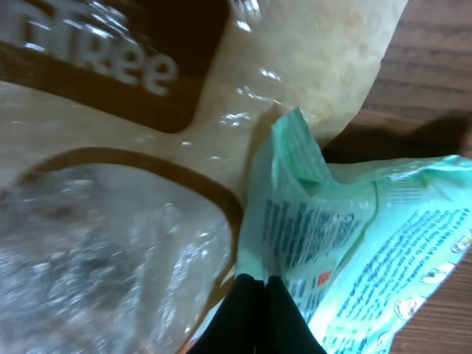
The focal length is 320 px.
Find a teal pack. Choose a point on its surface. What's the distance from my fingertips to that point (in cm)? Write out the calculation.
Where the fingertips would meet: pixel (255, 290), depth ≈ 9.5 cm
Teal pack: pixel (361, 230), depth ≈ 8.9 cm
Ahead = object depth − fingertip depth = 8.9 − 9.5 = -0.6 cm
Right of the fingertips ≈ 3.0 cm
Down from the fingertips ≈ -1.9 cm
Distance = √(ahead² + right² + down²) = √((-0.6)² + 3.0² + (-1.9)²) = 3.6 cm
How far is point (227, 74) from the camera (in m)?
0.08
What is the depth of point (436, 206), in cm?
8.6
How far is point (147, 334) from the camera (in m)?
0.13
